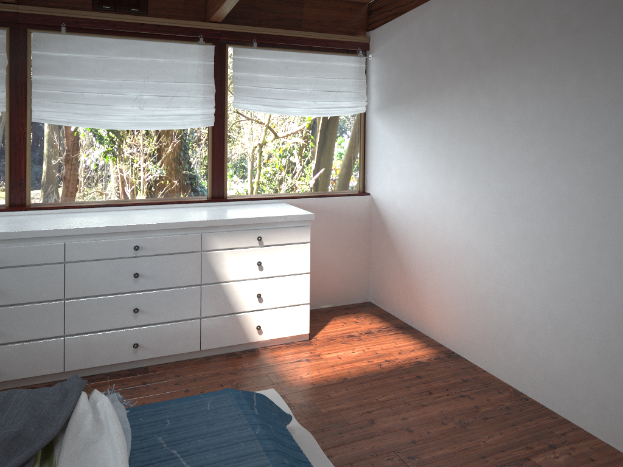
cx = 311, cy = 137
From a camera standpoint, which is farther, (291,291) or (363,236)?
(363,236)

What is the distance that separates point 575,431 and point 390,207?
1969mm

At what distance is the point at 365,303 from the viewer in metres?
4.46

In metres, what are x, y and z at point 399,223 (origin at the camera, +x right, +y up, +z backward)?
(0.68, -0.67, -4.11)

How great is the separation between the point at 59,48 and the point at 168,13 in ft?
2.67

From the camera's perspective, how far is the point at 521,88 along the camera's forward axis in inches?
118

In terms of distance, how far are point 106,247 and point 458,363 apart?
227cm

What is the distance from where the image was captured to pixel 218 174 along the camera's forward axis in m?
4.09

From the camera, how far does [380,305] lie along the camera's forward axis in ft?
14.3

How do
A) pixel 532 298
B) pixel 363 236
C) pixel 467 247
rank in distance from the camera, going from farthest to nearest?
pixel 363 236 → pixel 467 247 → pixel 532 298

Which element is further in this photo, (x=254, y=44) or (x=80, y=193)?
(x=254, y=44)

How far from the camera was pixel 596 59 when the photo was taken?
2558 mm

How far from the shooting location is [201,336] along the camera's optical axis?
334 cm

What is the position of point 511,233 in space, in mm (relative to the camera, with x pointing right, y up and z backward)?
(1150, -556, -3055)

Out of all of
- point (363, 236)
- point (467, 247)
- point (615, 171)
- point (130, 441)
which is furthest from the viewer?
point (363, 236)

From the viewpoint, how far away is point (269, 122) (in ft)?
14.0

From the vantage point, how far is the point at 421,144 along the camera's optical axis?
12.7ft

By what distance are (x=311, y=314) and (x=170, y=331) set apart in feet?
4.23

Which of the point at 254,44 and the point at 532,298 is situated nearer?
the point at 532,298

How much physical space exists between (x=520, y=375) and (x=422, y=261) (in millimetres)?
1030

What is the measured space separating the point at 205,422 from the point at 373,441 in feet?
2.85

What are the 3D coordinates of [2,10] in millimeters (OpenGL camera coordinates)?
(-2007, 822, -3444)

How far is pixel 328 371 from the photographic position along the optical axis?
10.5 feet
